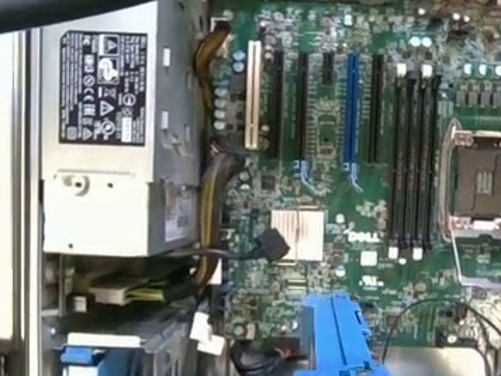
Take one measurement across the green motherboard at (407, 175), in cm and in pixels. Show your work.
Actual span ≈ 28.9 cm
Edge pixels: (405, 3), (410, 344)
Span in pixels = √((410 − 405)² + (344 − 3)²) = 341 px
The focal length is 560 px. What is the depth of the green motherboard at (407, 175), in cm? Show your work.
Distance from the camera = focal length × actual span ÷ span in pixels = 560 × 28.9 ÷ 341 = 47.5 cm
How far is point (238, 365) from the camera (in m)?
0.47
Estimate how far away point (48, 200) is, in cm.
32.4
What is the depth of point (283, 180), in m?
0.47
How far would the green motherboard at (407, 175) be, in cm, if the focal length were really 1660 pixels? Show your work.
Distance from the camera = focal length × actual span ÷ span in pixels = 1660 × 28.9 ÷ 341 = 140.7 cm
